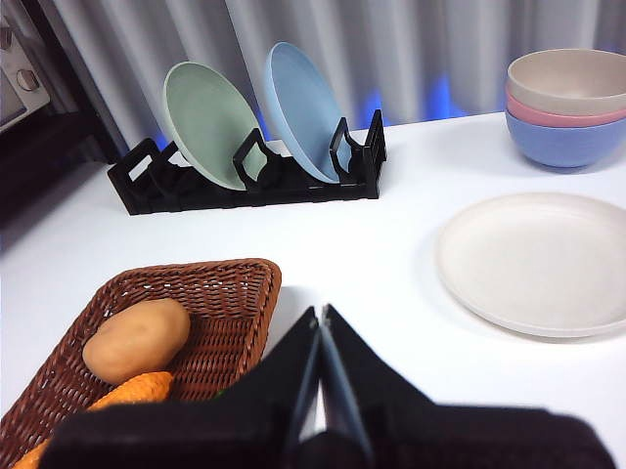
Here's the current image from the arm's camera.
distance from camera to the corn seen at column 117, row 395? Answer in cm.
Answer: 34.9 centimeters.
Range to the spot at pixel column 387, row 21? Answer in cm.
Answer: 68.6 centimeters.
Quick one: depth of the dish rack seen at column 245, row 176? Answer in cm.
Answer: 64.0 centimeters.
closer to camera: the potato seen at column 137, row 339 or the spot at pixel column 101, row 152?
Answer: The potato seen at column 137, row 339.
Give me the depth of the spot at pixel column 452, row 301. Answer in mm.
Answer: 435 millimeters.
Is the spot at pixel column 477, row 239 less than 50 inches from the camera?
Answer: Yes.
